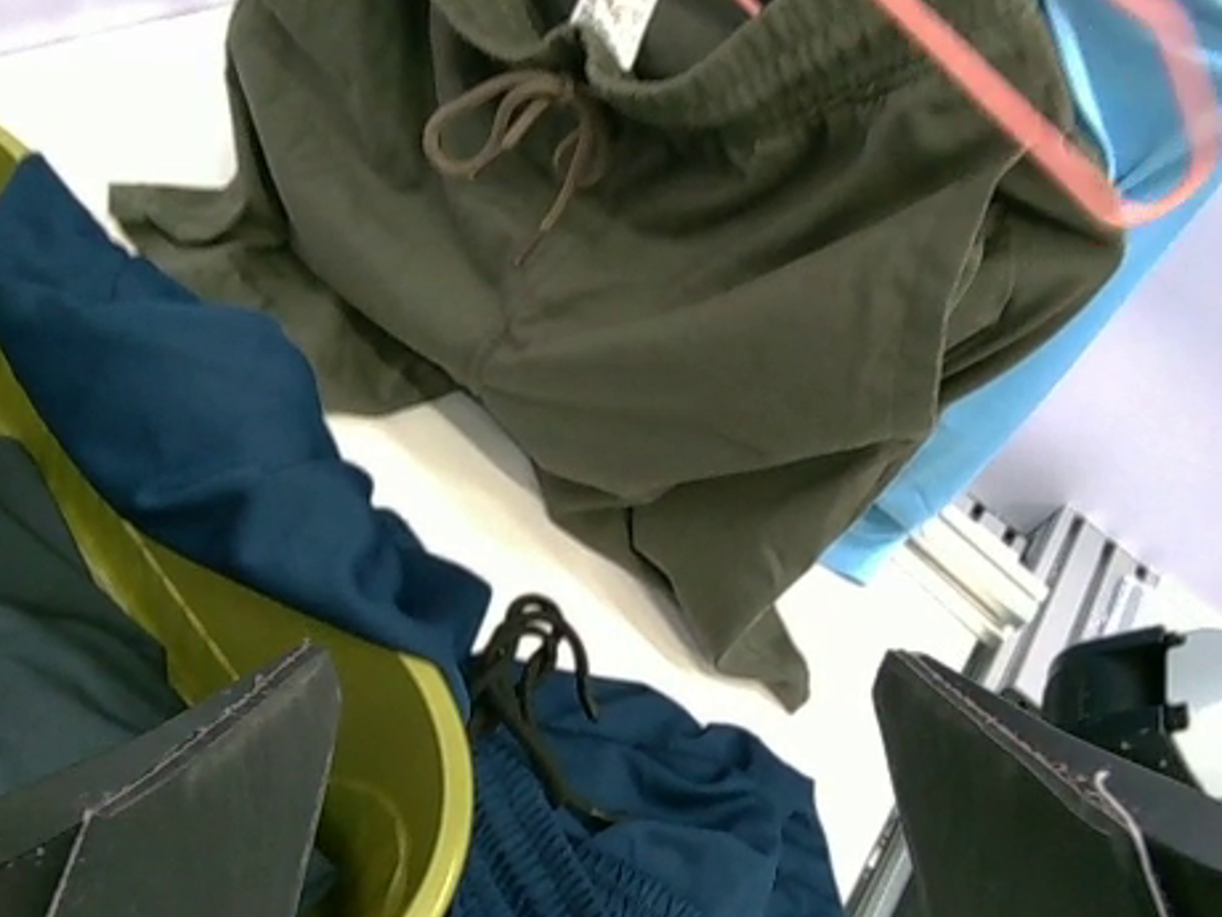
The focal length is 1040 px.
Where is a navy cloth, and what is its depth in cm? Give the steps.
Pixel: (181, 405)
Edges: (164, 543), (298, 351)
Span in pixels = √((298 − 164)² + (543 − 351)²) = 234 px
Physical span ≈ 7.5 cm
Distance = focal length × physical span ÷ span in pixels = 1040 × 7.5 ÷ 234 = 33.3 cm
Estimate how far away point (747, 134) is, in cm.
39.5
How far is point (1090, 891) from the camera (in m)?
0.086
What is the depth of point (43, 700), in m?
0.347
